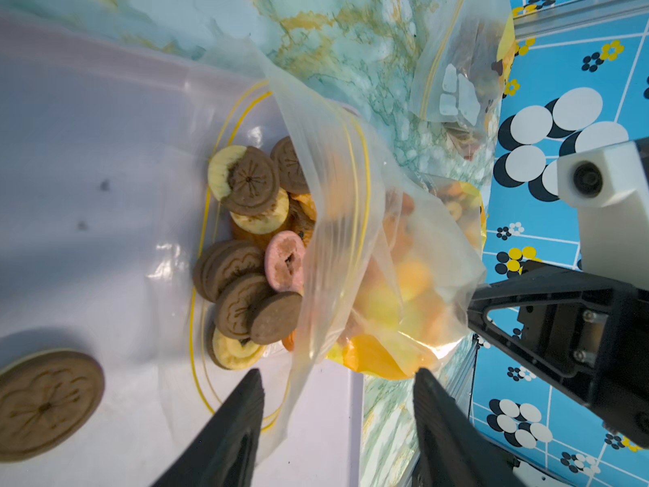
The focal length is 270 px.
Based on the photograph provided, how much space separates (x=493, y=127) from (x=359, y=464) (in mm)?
607

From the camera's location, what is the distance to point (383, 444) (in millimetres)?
359

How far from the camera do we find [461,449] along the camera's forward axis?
2.51 inches

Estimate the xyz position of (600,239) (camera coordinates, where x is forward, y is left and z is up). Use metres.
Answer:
(0.168, -0.176, 0.003)

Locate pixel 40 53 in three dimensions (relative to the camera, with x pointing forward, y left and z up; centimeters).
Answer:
(8.6, 9.0, 5.6)

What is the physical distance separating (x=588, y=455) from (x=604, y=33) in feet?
2.933

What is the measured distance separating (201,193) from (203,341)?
0.235 feet

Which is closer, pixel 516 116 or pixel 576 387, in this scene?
pixel 576 387

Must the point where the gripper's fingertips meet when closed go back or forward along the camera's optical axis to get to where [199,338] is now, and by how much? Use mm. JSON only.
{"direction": "forward", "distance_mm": 46}

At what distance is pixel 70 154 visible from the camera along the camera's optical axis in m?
0.096

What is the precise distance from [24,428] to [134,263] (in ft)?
0.180

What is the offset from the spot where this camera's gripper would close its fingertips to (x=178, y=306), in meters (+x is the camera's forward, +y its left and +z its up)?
(0.035, 0.072, 0.018)

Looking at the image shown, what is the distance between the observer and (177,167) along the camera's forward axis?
0.121 m

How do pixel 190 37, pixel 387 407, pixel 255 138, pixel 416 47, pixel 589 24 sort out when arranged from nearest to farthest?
pixel 190 37 < pixel 255 138 < pixel 416 47 < pixel 387 407 < pixel 589 24

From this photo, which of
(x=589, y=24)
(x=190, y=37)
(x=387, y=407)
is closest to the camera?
(x=190, y=37)

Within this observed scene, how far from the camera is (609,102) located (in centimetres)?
51.2

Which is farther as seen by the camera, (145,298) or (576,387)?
(576,387)

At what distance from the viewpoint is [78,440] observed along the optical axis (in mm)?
114

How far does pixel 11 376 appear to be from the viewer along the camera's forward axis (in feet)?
0.294

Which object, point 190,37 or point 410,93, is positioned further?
point 410,93

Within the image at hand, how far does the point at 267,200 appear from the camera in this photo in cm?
12.7

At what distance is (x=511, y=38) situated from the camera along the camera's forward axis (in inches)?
12.40

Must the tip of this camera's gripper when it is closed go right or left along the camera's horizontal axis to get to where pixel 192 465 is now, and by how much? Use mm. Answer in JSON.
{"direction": "left", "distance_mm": 31}

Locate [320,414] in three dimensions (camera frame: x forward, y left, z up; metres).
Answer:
(0.241, 0.003, -0.137)

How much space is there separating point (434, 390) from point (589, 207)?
0.173 meters

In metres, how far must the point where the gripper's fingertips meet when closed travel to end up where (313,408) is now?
0.156

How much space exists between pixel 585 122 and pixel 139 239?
2.603ft
